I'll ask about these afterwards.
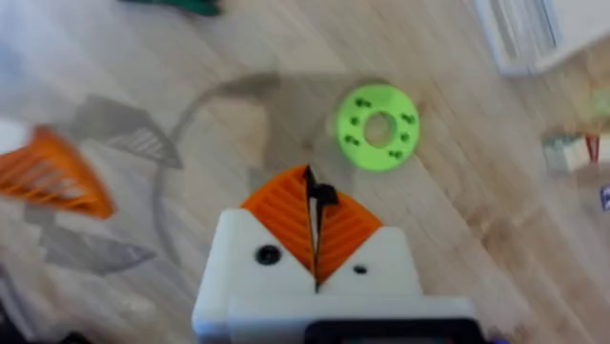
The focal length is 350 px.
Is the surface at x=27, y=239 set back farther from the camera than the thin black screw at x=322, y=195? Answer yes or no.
yes
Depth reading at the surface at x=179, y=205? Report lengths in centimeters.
around 36.4 centimetres
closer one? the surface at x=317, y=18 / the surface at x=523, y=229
the surface at x=317, y=18
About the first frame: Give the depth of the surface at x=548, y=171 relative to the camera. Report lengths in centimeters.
around 42.2 centimetres
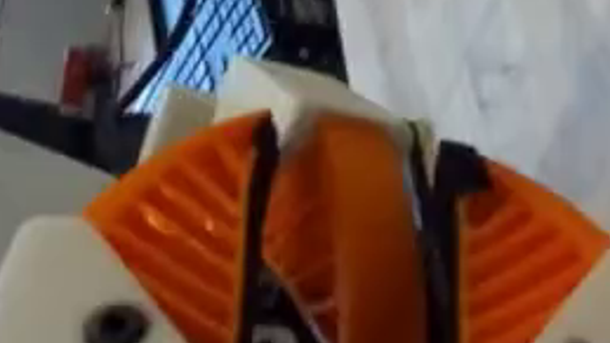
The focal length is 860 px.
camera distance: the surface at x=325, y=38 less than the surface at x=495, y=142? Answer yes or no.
no
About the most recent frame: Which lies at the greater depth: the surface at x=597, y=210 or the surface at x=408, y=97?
the surface at x=408, y=97
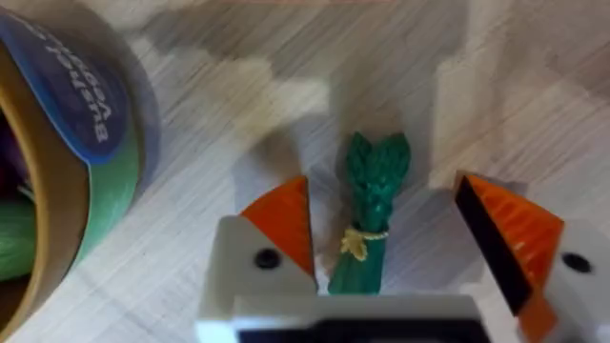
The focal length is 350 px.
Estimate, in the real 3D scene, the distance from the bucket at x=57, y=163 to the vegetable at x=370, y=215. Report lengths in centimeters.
around 13.6 centimetres
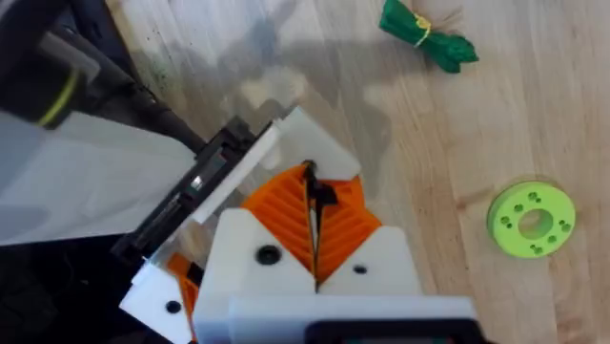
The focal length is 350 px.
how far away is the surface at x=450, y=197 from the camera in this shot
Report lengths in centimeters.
around 39.7 centimetres
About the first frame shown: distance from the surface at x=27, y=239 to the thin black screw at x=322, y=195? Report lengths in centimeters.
around 33.9 centimetres
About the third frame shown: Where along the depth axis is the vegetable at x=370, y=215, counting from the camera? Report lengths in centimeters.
around 18.1 centimetres
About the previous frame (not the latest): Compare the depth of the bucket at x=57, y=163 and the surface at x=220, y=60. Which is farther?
the surface at x=220, y=60
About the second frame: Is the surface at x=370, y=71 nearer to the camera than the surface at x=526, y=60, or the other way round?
the surface at x=526, y=60
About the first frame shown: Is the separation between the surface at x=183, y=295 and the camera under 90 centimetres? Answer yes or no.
yes
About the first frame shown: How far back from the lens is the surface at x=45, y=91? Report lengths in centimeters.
around 32.3 centimetres
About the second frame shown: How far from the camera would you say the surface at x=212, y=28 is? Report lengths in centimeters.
around 84.3 centimetres
